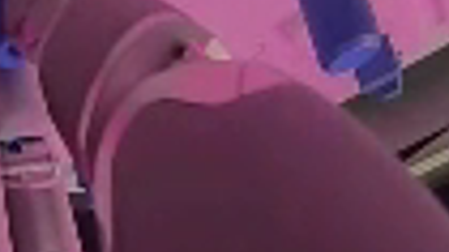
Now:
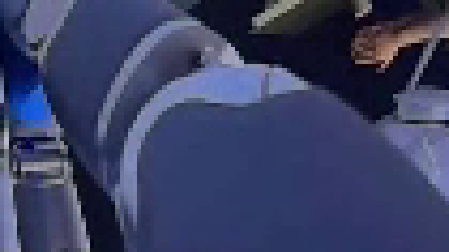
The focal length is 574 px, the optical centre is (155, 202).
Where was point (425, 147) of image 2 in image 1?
out of view
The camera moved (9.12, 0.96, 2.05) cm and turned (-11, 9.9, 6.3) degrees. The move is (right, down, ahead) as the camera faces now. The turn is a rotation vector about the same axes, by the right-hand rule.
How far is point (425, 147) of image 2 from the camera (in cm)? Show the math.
Same point in image 1: out of view, so can't triangulate
Estimated depth ≈ 35.5 cm
